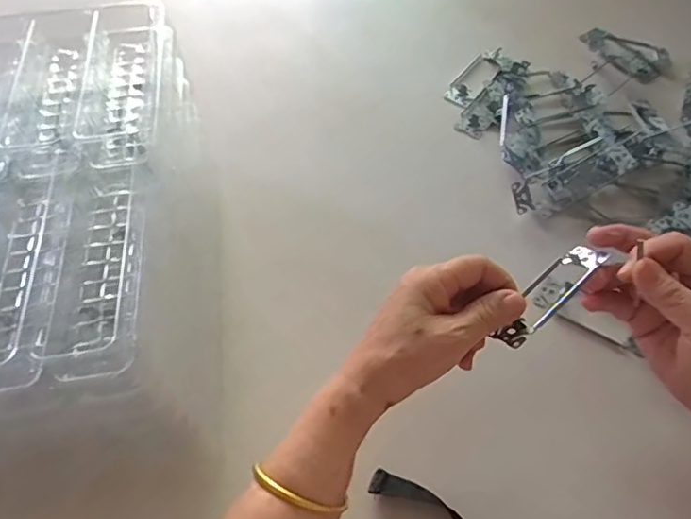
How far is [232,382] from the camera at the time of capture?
0.52 metres

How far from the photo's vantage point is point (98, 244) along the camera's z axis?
401mm

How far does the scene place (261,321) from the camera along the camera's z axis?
1.838 ft

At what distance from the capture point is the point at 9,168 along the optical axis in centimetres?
43.7

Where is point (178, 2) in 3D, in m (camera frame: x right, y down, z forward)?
(-0.233, -0.360, 0.829)

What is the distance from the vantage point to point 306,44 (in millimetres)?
777

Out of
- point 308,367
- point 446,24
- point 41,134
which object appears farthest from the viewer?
point 446,24

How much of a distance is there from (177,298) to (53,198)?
137mm

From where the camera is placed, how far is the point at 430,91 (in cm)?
70.9

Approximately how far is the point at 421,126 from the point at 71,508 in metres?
0.51

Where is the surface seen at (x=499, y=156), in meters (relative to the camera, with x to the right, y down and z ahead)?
(0.165, -0.110, 0.621)

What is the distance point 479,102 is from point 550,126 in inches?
3.36

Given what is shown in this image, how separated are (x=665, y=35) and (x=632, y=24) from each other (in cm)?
5.7

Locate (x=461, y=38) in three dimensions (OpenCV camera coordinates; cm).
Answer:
(14.8, -28.1, 74.1)

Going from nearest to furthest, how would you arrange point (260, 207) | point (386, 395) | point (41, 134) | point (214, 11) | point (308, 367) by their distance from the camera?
point (386, 395), point (41, 134), point (308, 367), point (260, 207), point (214, 11)

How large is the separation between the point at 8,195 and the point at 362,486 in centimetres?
33.5

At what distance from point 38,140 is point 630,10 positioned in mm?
969

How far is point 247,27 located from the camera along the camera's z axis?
81.1 cm

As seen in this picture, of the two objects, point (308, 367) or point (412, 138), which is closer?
point (308, 367)

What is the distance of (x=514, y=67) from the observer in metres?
0.70

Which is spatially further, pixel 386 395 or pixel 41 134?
pixel 41 134

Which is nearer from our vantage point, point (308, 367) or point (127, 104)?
point (127, 104)

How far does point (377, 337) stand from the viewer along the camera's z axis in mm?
391
